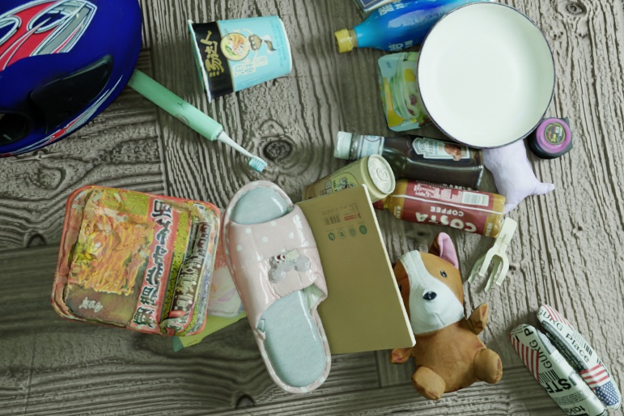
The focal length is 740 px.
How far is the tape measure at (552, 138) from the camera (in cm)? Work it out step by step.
Edges: (527, 138), (572, 138)
Physical span parallel to the image plane ≈ 6.1 cm
Span in pixels = 572 − 527 = 45 px
Distance from the camera = focal length × physical span / span in pixels = 740 × 6.1 / 45 = 100.3 cm
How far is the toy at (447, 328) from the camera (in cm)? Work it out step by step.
Edges: (440, 232), (440, 397)
Physical span parallel to the image plane ≈ 21.1 cm
Span in pixels = 397 − 232 = 165 px
Distance from the camera = focal length × physical span / span in pixels = 740 × 21.1 / 165 = 94.6 cm
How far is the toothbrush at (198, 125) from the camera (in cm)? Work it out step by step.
Edges: (131, 76), (266, 167)
Physical span parallel to the image plane ≈ 22.1 cm
Span in pixels = √((266 − 131)² + (167 − 76)²) = 163 px
Distance from the camera = focal length × physical span / span in pixels = 740 × 22.1 / 163 = 100.3 cm
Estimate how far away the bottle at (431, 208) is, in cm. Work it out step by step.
Edges: (374, 203), (501, 227)
Physical span parallel to the image plane ≈ 17.1 cm
Span in pixels = √((501 − 374)² + (227 − 203)²) = 129 px
Distance from the camera = focal length × physical span / span in pixels = 740 × 17.1 / 129 = 98.1 cm
